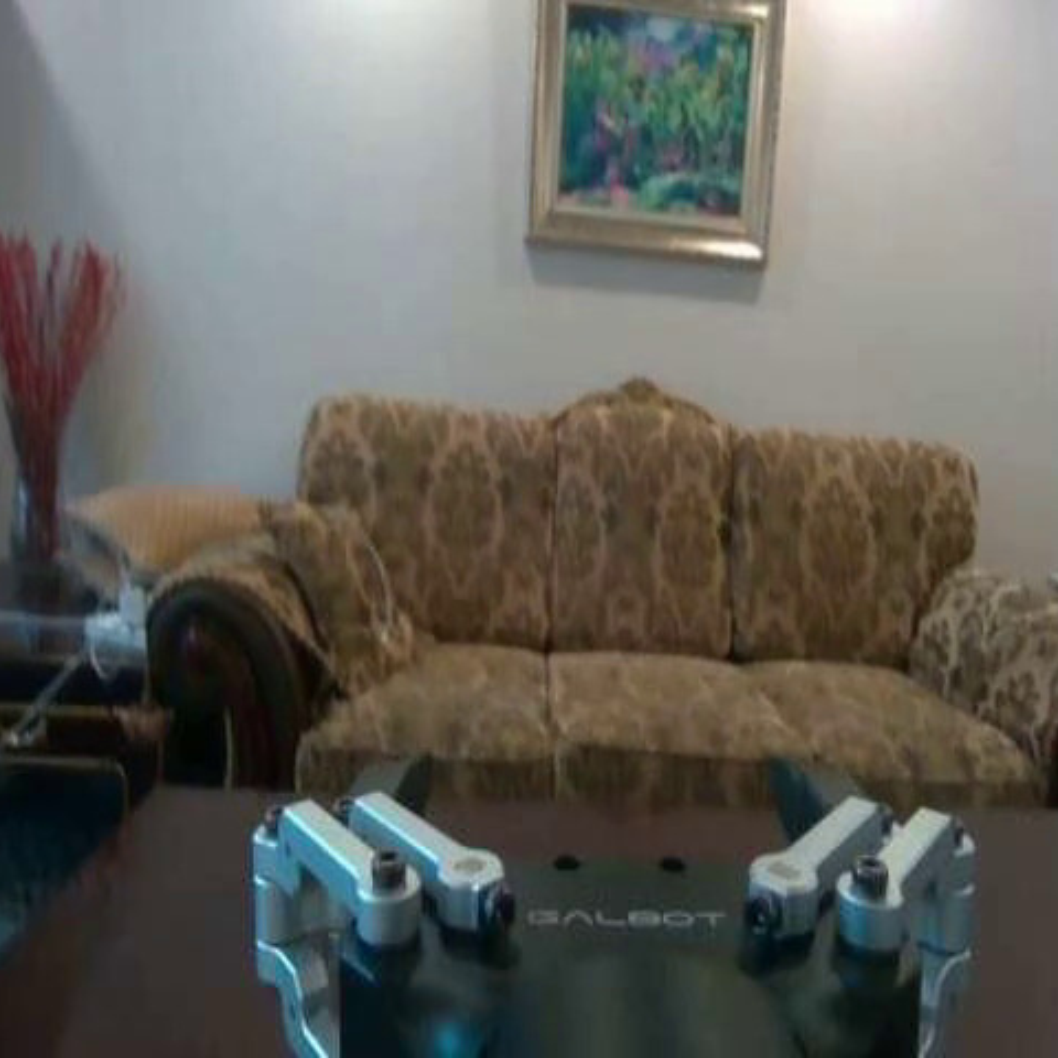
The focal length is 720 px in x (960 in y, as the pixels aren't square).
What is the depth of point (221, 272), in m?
2.246
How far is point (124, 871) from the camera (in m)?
0.865
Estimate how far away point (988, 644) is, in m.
1.800
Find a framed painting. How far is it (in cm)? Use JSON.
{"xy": [653, 126], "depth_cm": 226.9}
